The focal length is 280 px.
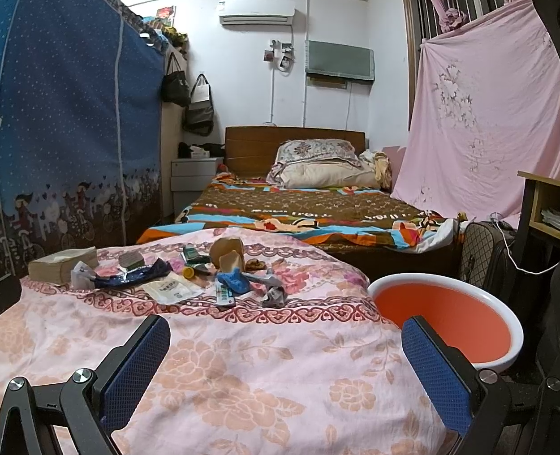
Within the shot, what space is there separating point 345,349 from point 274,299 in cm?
10.4

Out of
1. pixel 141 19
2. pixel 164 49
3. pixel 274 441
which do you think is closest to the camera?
pixel 274 441

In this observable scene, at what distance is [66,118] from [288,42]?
2.444 metres

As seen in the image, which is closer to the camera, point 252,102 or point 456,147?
point 456,147

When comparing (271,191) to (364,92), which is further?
(364,92)

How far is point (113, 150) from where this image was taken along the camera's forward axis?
46.64 inches

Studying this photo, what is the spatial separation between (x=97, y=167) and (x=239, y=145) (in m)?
1.726

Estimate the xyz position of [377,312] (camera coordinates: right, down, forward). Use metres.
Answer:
(0.109, 0.094, 0.283)

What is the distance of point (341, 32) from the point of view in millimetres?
2434

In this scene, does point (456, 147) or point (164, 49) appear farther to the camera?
point (164, 49)

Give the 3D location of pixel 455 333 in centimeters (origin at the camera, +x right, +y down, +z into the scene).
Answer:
(34.1, 20.4, 42.9)

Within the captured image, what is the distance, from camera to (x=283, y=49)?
8.106ft

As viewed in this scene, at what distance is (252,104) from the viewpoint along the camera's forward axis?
8.606 ft

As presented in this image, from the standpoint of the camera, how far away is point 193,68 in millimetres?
2471

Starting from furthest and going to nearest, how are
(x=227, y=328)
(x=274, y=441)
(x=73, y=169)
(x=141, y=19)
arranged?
(x=141, y=19), (x=73, y=169), (x=227, y=328), (x=274, y=441)

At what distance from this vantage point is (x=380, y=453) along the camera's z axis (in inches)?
5.14

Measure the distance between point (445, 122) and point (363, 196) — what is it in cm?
78.1

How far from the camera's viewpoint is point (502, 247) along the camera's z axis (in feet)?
2.223

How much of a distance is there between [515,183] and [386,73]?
1.829 metres

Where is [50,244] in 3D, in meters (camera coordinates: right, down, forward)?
(-0.834, 0.052, 0.743)

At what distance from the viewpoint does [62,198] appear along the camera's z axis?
0.818m

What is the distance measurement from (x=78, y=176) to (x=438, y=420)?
4.220 ft

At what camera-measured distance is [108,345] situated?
219 millimetres
